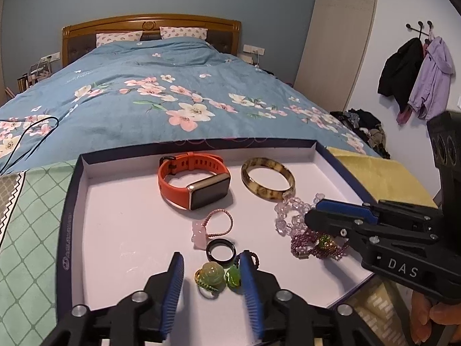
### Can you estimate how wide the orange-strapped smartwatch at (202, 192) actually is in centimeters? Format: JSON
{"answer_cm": 6.1}

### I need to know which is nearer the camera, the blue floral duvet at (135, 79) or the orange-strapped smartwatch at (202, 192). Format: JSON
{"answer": "orange-strapped smartwatch"}

